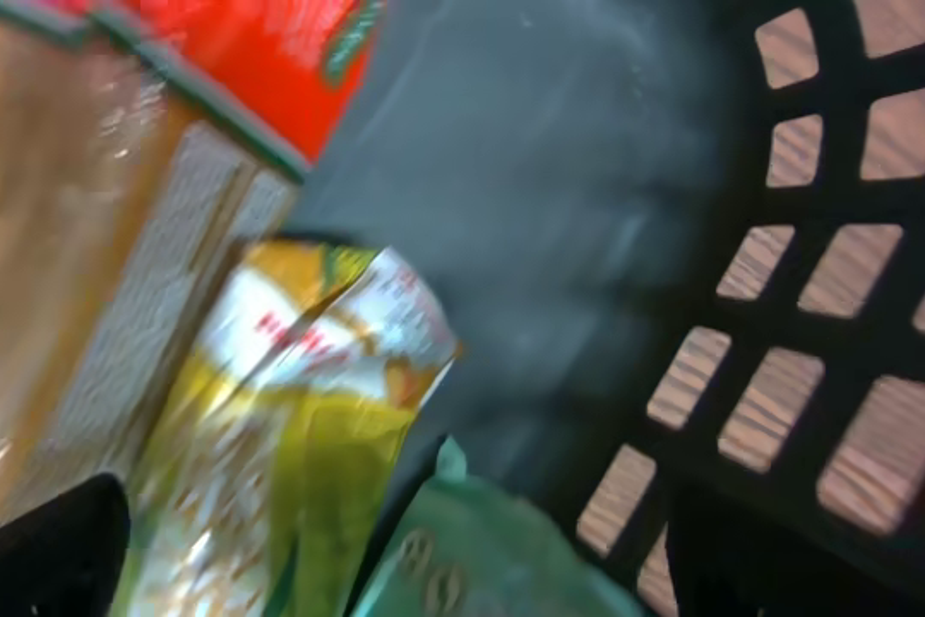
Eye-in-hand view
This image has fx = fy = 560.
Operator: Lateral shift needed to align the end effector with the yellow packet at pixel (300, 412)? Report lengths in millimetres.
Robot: Left by 18 mm
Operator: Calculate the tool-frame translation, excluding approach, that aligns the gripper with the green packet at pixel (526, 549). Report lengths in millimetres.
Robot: Right by 34 mm, then down by 39 mm
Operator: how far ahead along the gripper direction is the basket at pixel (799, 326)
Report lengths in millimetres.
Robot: Approx. 38 mm
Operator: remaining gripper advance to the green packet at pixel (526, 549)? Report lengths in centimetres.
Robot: Approx. 2.4 cm
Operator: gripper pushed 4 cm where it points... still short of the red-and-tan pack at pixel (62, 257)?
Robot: No
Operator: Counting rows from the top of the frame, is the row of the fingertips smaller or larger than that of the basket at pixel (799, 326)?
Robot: Larger
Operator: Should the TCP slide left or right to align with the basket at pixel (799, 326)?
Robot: Right
